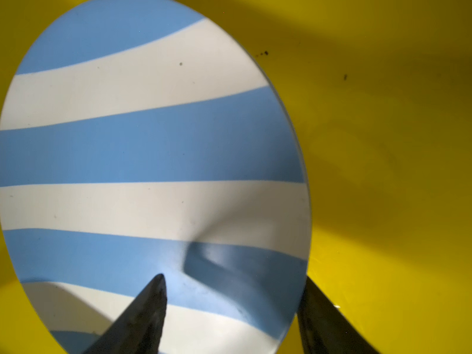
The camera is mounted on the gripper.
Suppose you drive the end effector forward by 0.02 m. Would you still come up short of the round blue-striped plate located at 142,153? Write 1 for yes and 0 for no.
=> 1
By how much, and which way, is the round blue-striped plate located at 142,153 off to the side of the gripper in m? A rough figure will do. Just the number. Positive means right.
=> -0.04
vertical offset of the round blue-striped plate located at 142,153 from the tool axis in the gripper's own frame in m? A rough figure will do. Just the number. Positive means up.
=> 0.05
